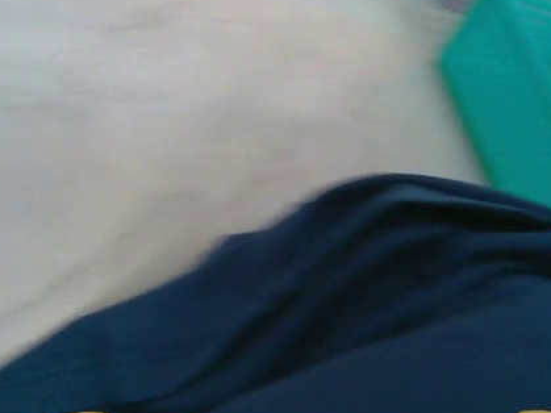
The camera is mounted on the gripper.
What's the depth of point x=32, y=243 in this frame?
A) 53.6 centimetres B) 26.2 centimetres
B)
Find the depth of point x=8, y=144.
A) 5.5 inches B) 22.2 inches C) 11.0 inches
C)
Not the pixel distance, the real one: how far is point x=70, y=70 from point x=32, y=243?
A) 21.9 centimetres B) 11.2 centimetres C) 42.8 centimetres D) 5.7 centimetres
B)
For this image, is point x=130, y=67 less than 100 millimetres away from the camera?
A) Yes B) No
B)
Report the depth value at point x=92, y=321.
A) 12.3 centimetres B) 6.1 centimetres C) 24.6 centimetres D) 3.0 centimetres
C)
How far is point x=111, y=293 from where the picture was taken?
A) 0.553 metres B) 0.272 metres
B)
